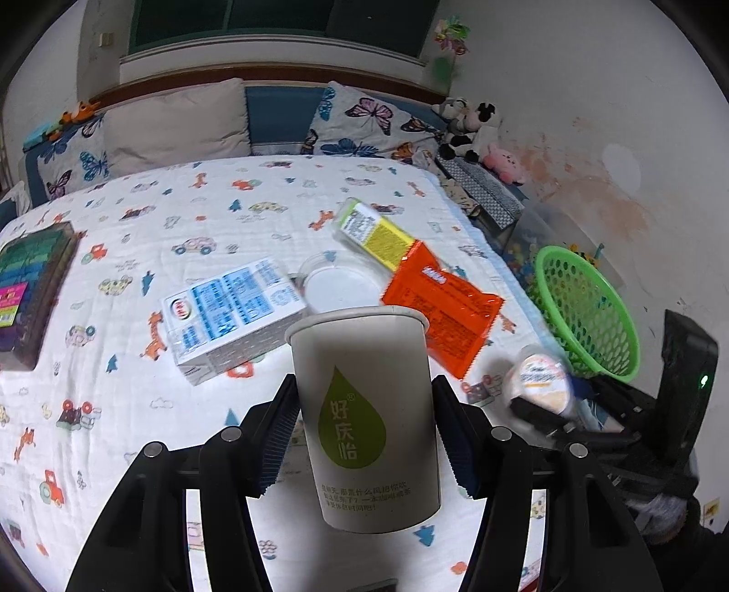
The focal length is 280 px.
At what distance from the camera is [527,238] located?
0.903 m

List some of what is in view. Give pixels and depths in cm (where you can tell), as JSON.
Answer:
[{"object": "white paper cup", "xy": [365, 410], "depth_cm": 8.9}, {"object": "clear round lid", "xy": [342, 287]}, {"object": "dark box", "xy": [32, 283]}, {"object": "blue-and-white milk carton", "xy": [233, 310], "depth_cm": 20.4}, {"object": "yellow-green packet", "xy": [378, 232], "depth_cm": 29.5}, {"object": "orange wrapper", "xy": [442, 305], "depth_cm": 24.2}]

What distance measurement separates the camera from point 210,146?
2.812 ft

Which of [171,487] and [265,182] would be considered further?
[265,182]

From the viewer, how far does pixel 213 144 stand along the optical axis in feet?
2.815

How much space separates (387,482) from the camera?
0.084 meters

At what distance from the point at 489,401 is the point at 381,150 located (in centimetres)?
117.1

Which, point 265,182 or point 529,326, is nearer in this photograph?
point 529,326

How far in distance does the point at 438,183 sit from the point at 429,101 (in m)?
1.283

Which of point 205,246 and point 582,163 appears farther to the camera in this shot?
point 582,163

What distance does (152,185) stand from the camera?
35.8 centimetres

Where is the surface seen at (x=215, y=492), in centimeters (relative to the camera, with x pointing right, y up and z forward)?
(-3.6, -4.4, 5.1)

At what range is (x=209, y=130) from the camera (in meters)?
0.828

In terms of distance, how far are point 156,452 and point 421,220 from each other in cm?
45.0

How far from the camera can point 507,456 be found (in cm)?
6.3

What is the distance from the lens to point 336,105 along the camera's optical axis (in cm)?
96.8

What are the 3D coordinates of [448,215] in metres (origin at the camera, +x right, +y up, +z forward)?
(0.154, 0.173, 0.473)

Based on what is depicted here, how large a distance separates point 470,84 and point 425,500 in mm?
2032
